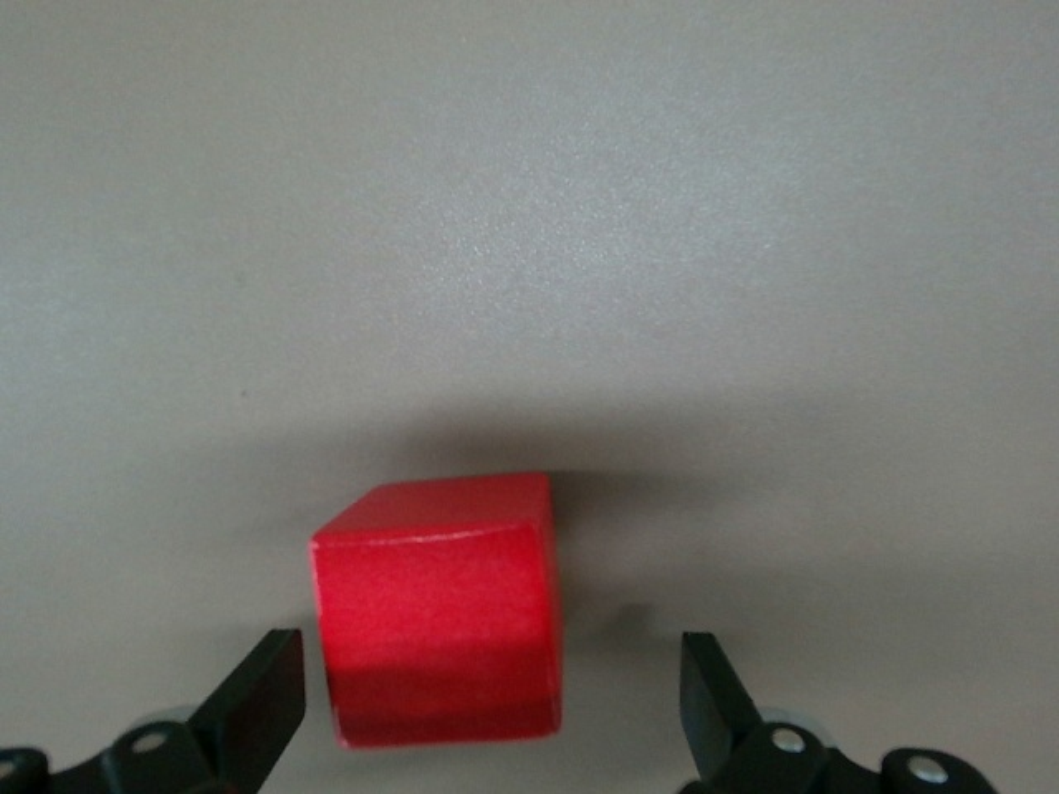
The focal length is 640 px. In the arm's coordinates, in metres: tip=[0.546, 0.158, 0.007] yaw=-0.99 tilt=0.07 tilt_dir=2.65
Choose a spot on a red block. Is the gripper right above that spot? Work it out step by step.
Red block: at (436, 571)
Going straight down, the gripper lands at: (494, 646)
Error right in the picture ≈ -0.005 m
Error up in the picture ≈ 0.036 m
Picture right, in the arm's axes = (cos(yaw), sin(yaw)) = (cos(-0.99), sin(-0.99)) = (0.549, -0.836)
Picture up, in the arm's axes = (-sin(yaw), cos(yaw)) = (0.836, 0.549)
Move = error right * picture right + error up * picture up = -0.005 * (0.549, -0.836) + 0.036 * (0.836, 0.549) = (0.027, 0.024) m
Goal = tip + move = (0.546, 0.158) + (0.027, 0.024) = (0.573, 0.182) m
Length of the move = sqrt(0.027^2 + 0.024^2) = 0.036 m
Lined up (within 0.02 m)? 0.036 >= 0.02, so no
